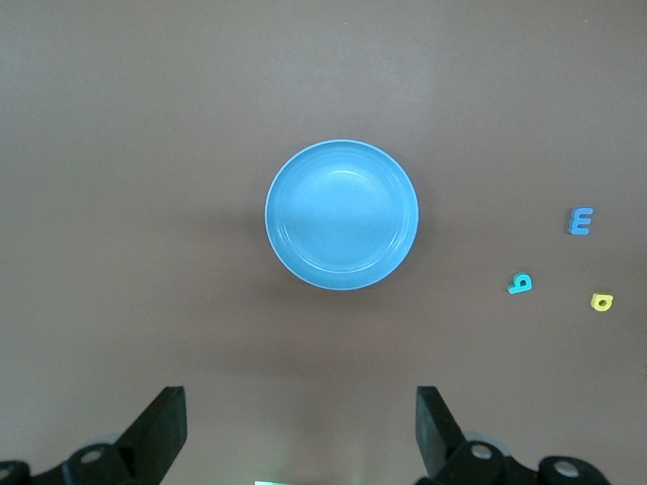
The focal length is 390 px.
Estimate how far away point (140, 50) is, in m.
0.478
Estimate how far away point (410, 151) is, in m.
0.504
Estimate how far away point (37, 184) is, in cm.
52.2
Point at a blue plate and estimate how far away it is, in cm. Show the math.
Location: (342, 202)
Endpoints: (265, 214), (418, 214)
Size in pixels = 418 - 265 = 153 px
Physical size ~ 19.6 cm
Depth = focal length * physical size / size in pixels = 390 * 19.6 / 153 = 50.0 cm
